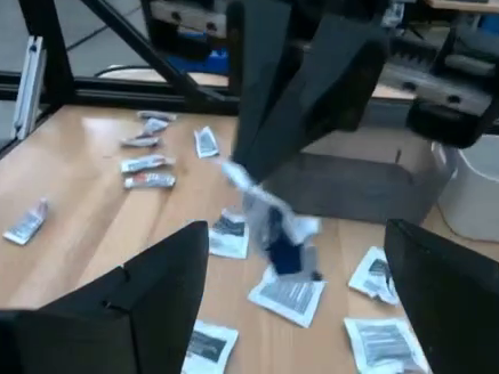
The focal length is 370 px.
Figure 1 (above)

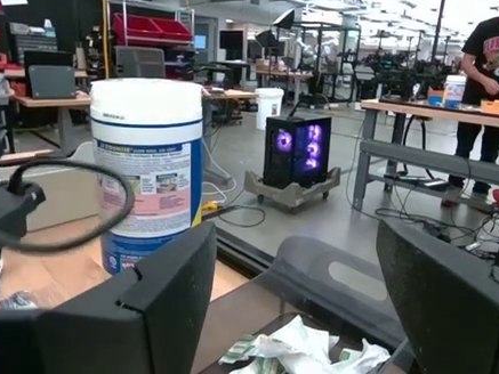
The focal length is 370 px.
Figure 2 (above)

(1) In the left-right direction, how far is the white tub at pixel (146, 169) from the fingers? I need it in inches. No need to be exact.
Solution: Left by 5 inches.
